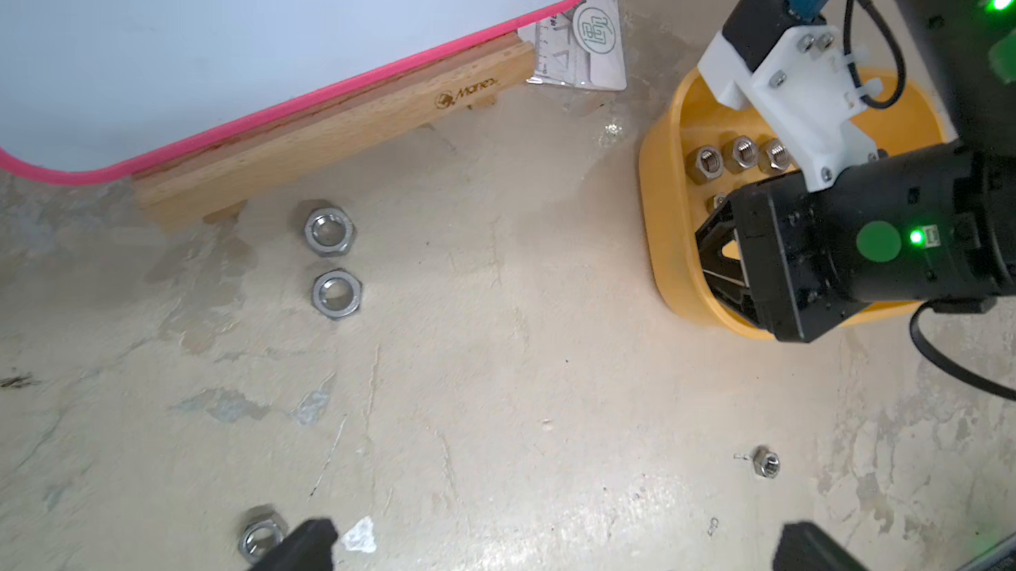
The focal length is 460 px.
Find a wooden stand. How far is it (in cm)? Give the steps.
Position in the image: (200, 186)
Endpoints: (143, 211), (535, 59)
Size in pixels = sqrt((535 - 143)^2 + (211 - 59)^2) = 420 px
Real size ≈ 18.4 cm
Distance = focal length * real size / size in pixels = 460 * 18.4 / 420 = 20.2 cm
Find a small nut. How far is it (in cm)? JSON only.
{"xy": [705, 160], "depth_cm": 33.8}
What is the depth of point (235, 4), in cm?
16.9
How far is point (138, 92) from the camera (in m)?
0.17
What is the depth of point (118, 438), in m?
0.22
